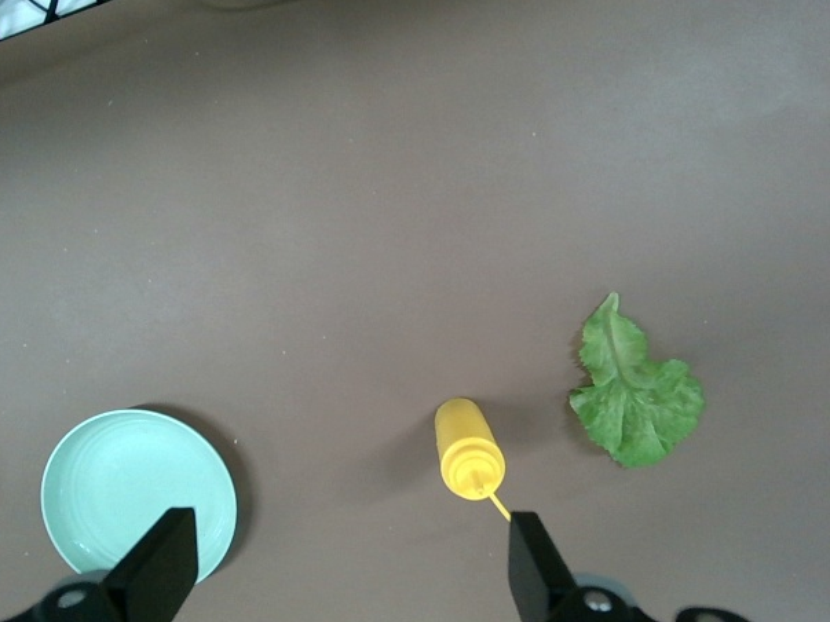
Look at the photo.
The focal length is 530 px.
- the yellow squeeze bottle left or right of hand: right
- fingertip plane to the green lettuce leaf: 14 inches
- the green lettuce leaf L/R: right
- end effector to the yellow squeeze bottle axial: 9 inches
